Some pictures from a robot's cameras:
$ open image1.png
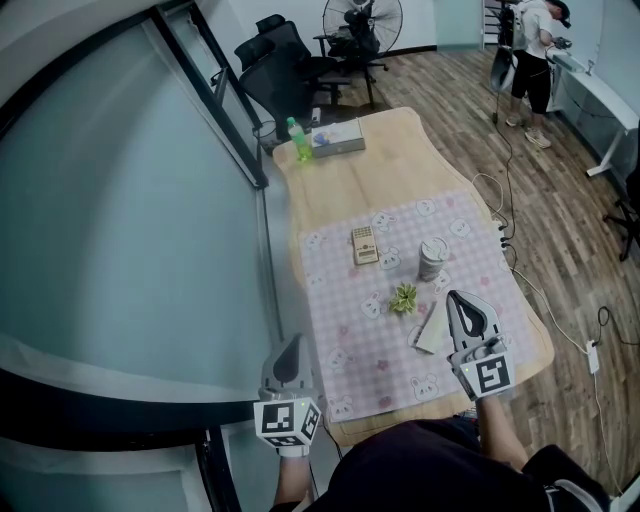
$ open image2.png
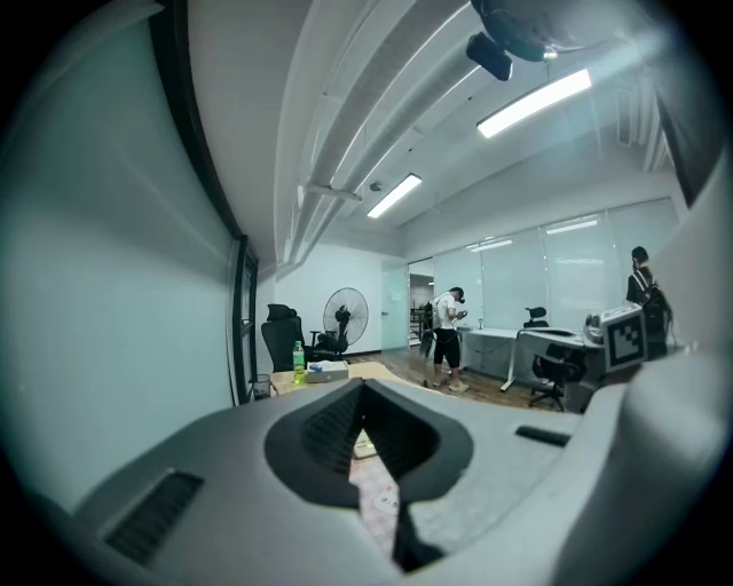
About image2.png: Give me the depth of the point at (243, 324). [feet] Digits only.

5.2

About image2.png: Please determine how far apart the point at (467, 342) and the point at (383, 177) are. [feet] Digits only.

10.0

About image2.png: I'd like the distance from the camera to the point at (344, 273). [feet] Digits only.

11.5

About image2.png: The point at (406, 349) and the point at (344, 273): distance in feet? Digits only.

7.8

